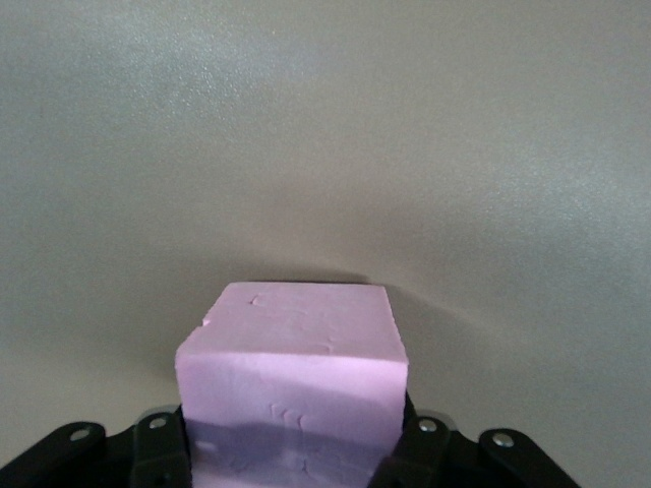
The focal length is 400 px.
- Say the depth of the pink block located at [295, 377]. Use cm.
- around 10.5 cm
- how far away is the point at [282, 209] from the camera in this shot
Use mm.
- around 165 mm
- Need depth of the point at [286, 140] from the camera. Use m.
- around 0.159 m
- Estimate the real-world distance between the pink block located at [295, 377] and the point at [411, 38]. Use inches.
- around 5.0 in
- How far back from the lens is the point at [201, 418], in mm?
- around 109 mm
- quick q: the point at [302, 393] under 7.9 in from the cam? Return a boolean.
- true
